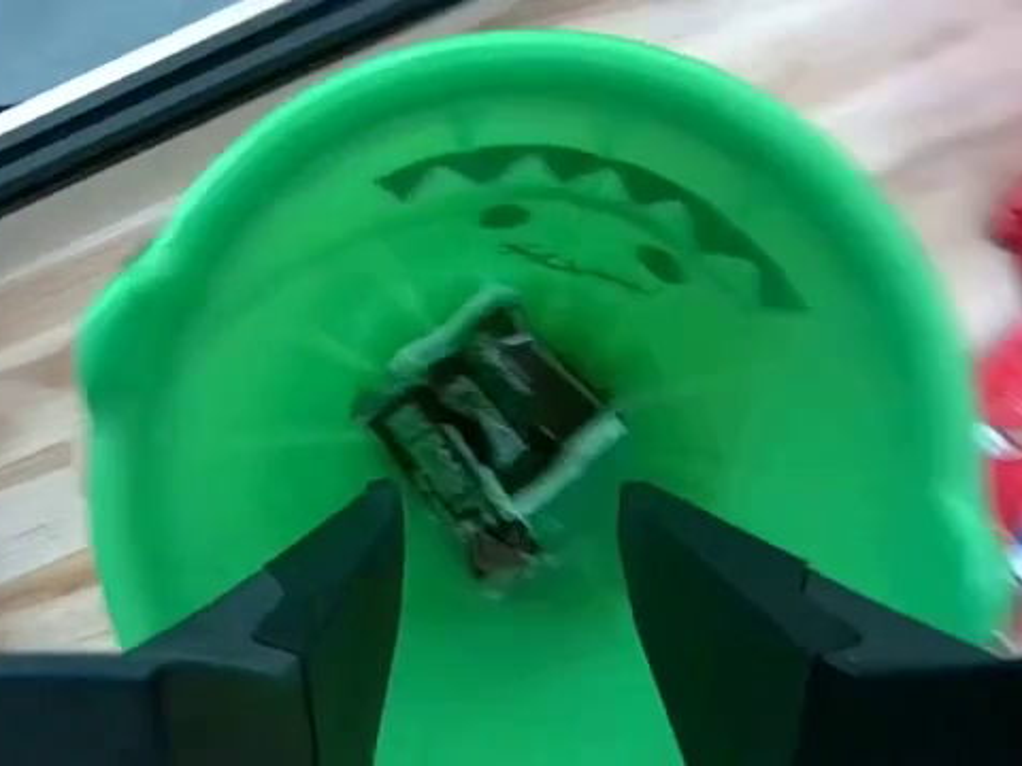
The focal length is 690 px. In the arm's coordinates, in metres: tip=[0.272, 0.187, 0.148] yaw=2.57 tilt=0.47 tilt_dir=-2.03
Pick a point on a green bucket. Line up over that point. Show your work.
Green bucket: pixel (561, 167)
Spot straight below the gripper: (503, 488)
Error right in the image ~ 0.013 m
Error up in the image ~ 0.079 m
Image right, in the arm's axes = (cos(yaw), sin(yaw)) = (cos(2.57), sin(2.57)) = (-0.841, 0.541)
Image up, in the arm's axes = (-sin(yaw), cos(yaw)) = (-0.541, -0.841)
Move = error right * image right + error up * image up = 0.013 * (-0.841, 0.541) + 0.079 * (-0.541, -0.841) = (-0.054, -0.059) m
Target = tip + move = (0.272, 0.187) + (-0.054, -0.059) = (0.218, 0.128) m
Distance to move = sqrt((-0.054)**2 + (-0.059)**2) = 0.080 m
Lined up already (within 0.02 m)? 0.080 >= 0.02, so no
